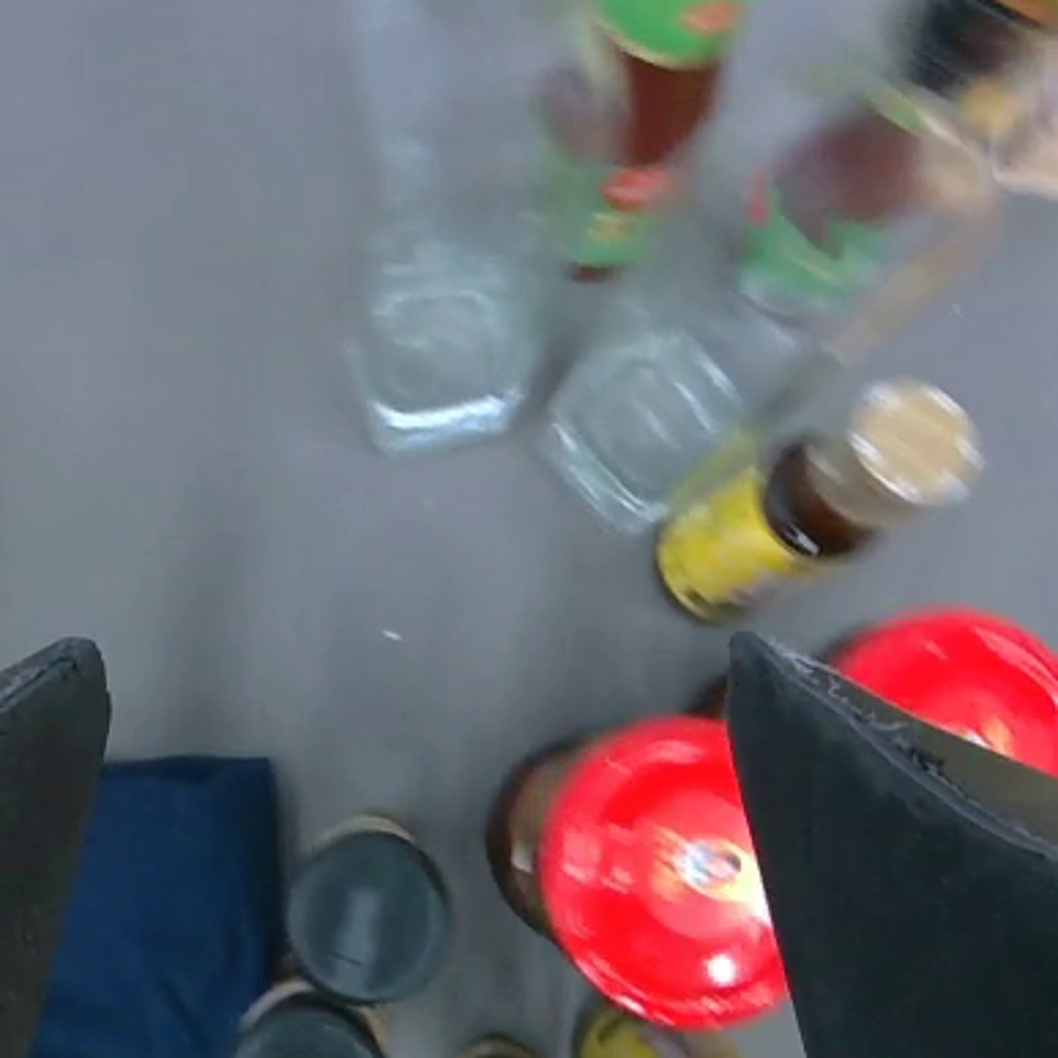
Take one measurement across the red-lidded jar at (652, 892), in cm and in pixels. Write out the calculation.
Actual size ≈ 6.3 cm
Edge pixels: (614, 733), (684, 1026)
Size in pixels = √((684 - 614)² + (1026 - 733)²) = 301 px
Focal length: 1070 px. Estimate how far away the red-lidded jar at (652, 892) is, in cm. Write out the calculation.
Distance from the camera = focal length × actual size / size in pixels = 1070 × 6.3 / 301 = 22.4 cm
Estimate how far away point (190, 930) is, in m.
0.327
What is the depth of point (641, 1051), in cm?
29.3
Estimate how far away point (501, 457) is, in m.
0.394
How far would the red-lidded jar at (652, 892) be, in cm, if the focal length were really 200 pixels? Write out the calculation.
Distance from the camera = focal length × actual size / size in pixels = 200 × 6.3 / 301 = 4.2 cm
